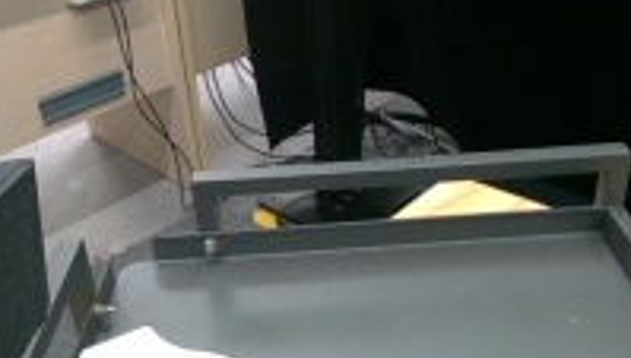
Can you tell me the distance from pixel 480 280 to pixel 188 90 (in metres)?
1.40

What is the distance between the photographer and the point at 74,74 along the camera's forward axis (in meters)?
1.48

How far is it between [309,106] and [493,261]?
1106 millimetres

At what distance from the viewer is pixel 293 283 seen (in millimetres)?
371

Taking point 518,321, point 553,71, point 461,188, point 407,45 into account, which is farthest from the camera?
point 407,45

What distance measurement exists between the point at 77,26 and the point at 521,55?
2.967 feet

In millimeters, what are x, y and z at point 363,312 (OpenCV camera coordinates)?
(23, 66, 350)

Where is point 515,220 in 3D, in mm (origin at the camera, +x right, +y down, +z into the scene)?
(112, 23, 396)

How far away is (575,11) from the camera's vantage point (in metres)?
1.07

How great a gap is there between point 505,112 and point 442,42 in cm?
18.1

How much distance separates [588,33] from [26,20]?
1048 millimetres

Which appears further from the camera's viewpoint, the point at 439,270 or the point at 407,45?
the point at 407,45

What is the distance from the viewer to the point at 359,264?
15.12 inches

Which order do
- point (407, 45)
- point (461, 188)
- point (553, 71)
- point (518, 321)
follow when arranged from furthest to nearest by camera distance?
point (407, 45) > point (553, 71) > point (461, 188) > point (518, 321)

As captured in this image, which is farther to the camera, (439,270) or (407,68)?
(407,68)

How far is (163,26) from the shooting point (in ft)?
5.19

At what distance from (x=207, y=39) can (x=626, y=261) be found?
1402 mm

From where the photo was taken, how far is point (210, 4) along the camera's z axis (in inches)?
63.52

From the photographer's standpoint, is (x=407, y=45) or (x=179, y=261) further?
(x=407, y=45)

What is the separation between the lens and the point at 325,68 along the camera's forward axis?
1347mm

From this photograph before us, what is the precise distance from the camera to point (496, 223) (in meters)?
0.40

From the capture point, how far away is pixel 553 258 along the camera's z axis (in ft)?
1.25

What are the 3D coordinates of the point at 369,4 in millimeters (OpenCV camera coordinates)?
(110, -361, 1418)
